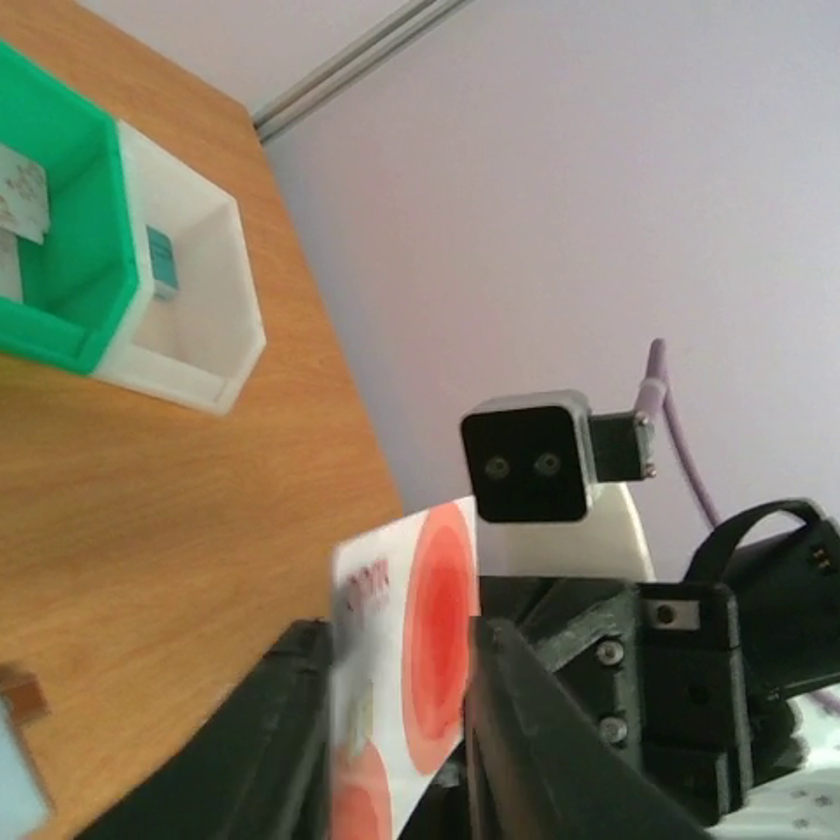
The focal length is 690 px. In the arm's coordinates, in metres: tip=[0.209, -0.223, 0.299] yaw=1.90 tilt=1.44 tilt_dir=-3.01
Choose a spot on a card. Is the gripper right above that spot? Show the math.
Card: pixel (377, 730)
Going straight down, the gripper lands at: (359, 671)
Offset right in the image ≈ 0.012 m
Offset up in the image ≈ -0.002 m
Image right, in the arm's axes = (cos(yaw), sin(yaw)) = (cos(1.90), sin(1.90)) = (-0.323, 0.946)
Image up, in the arm's axes = (-sin(yaw), cos(yaw)) = (-0.946, -0.323)
Move = offset right × image right + offset up × image up = 0.012 × (-0.323, 0.946) + (-0.002) × (-0.946, -0.323) = (-0.002, 0.012) m
Target = tip + move = (0.209, -0.223) + (-0.002, 0.012) = (0.207, -0.211) m
Length of the move = √((-0.002)² + 0.012²) = 0.012 m
Lined up (within 0.02 m)? 0.012 < 0.02, so yes
